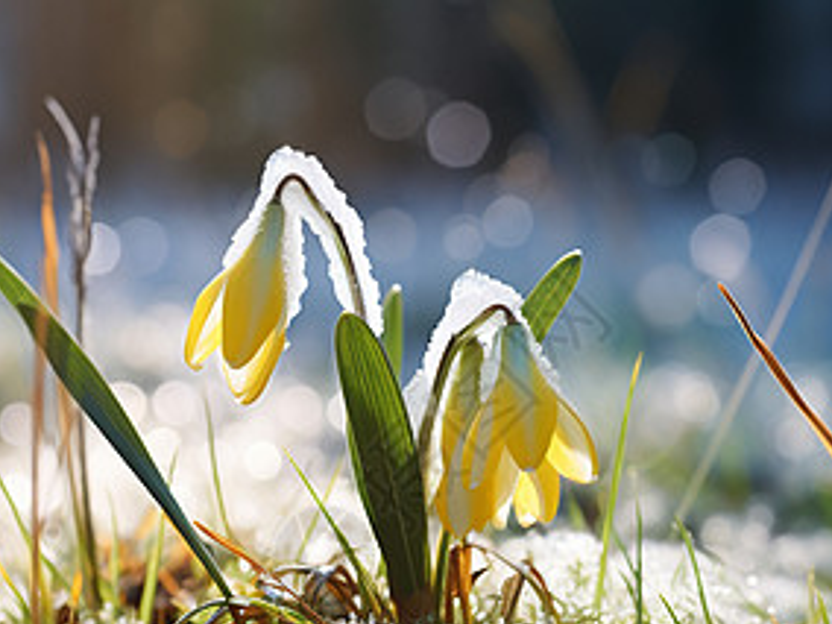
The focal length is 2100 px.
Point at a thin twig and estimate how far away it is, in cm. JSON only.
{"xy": [80, 256], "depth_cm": 40.5}
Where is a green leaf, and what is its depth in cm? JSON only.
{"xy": [95, 399], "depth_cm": 36.4}
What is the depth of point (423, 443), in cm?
37.4
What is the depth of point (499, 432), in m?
0.35
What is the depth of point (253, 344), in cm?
36.1
